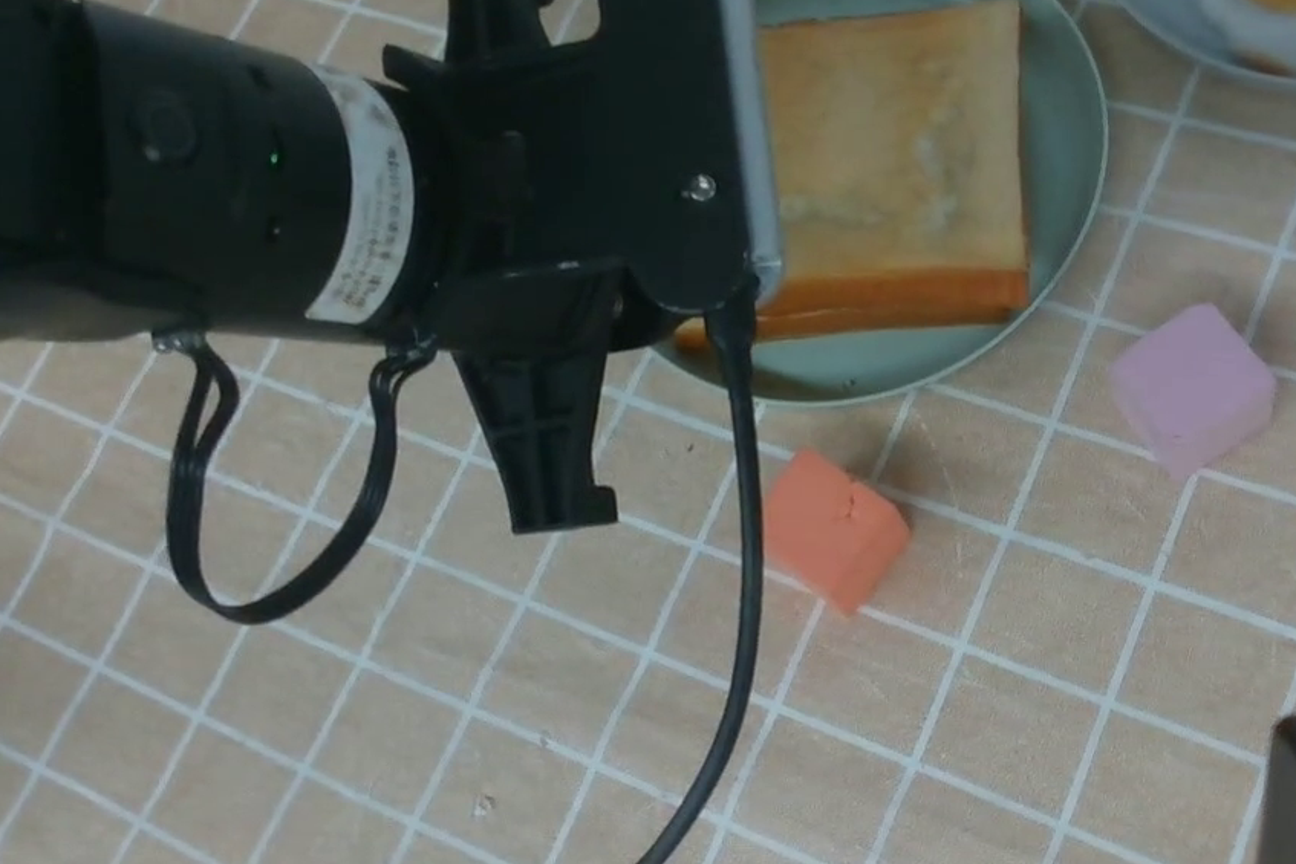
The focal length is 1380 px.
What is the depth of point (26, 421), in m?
0.570
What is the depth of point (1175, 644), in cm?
43.1
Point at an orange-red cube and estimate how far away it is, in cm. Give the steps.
Position in the image: (836, 526)
Edges: (795, 575), (862, 485)
Apparent size = √((862 − 795)² + (575 − 485)²) = 112 px
Physical size ≈ 3.5 cm
Depth = focal length × physical size ÷ apparent size = 1380 × 3.5 ÷ 112 = 43.1 cm
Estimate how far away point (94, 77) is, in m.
0.225
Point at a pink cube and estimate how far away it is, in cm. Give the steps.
Position in the image: (1189, 373)
Edges: (1151, 332), (1236, 445)
Apparent size = √((1236 − 1151)² + (445 − 332)²) = 141 px
Physical size ≈ 4.4 cm
Depth = focal length × physical size ÷ apparent size = 1380 × 4.4 ÷ 141 = 43.1 cm
